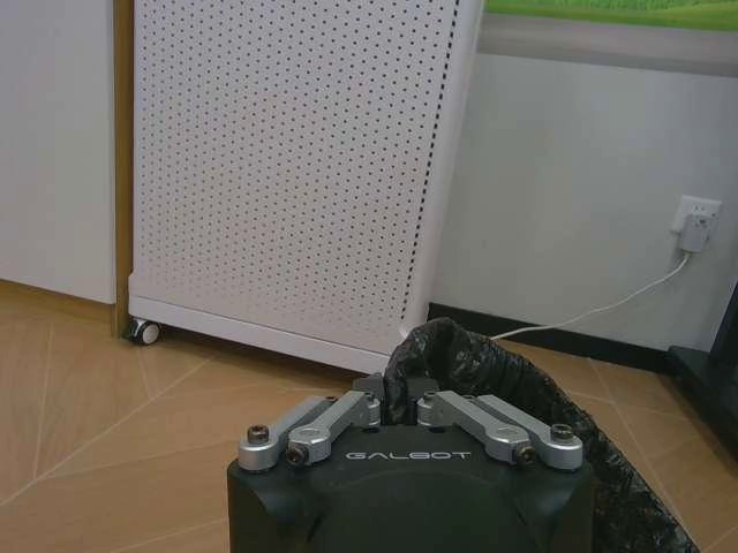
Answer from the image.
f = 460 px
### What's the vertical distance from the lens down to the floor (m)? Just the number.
0.434

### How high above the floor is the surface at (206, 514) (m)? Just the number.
0.000

